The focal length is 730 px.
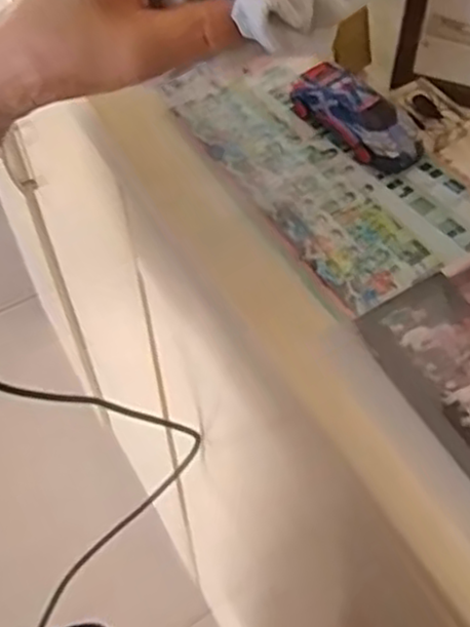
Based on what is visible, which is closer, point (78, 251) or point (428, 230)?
point (428, 230)

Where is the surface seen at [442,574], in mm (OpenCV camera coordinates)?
(84, 103, 304)

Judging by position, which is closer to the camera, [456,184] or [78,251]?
[456,184]

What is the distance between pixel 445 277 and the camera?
0.361 meters

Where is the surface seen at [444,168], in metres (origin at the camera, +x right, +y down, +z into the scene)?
(0.119, -0.082, 0.400)

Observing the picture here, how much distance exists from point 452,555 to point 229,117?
260 mm

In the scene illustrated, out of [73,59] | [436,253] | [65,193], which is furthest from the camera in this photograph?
[65,193]

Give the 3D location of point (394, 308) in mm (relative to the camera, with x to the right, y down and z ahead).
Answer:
(77, -3, 352)

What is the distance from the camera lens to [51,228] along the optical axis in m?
0.926

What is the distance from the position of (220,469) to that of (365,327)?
1.529ft

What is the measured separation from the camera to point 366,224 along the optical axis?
0.379m

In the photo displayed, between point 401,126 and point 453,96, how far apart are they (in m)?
0.051

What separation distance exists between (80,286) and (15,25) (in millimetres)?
689

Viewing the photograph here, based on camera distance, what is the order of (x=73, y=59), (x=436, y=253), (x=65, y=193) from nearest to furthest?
(x=73, y=59) < (x=436, y=253) < (x=65, y=193)

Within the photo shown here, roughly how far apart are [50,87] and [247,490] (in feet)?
1.861

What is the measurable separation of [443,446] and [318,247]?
0.115m

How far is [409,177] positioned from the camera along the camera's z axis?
1.301 feet

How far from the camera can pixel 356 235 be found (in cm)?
37.6

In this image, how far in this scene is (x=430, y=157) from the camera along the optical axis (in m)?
0.403

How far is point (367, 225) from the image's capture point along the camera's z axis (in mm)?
379

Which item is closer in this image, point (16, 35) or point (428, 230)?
point (16, 35)

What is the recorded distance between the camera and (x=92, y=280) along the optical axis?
0.965 metres

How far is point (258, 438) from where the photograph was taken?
773mm
